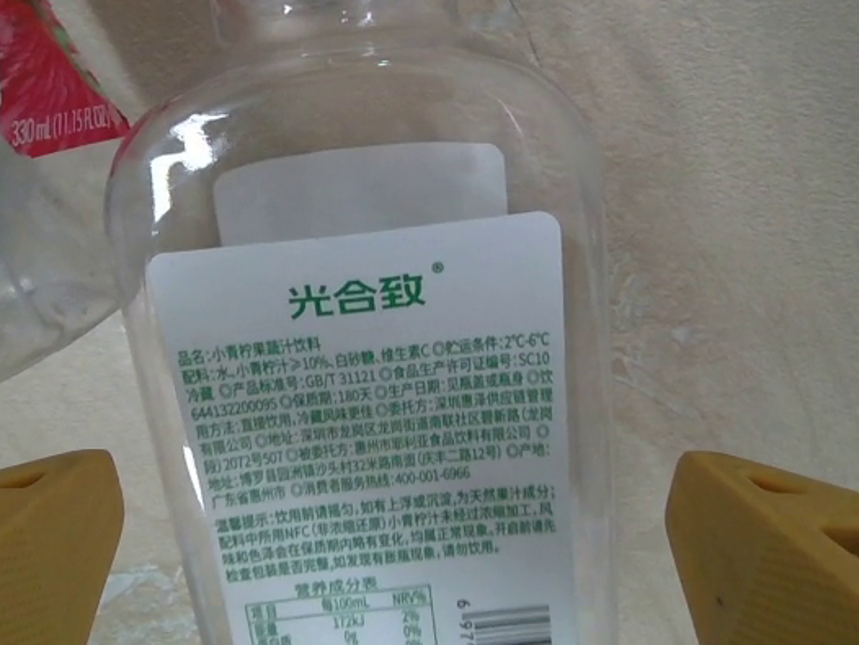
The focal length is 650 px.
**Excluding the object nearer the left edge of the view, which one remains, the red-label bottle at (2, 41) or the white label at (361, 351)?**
the white label

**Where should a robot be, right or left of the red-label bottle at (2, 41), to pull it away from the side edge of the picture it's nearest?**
right

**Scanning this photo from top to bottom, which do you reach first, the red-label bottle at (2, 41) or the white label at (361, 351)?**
the red-label bottle

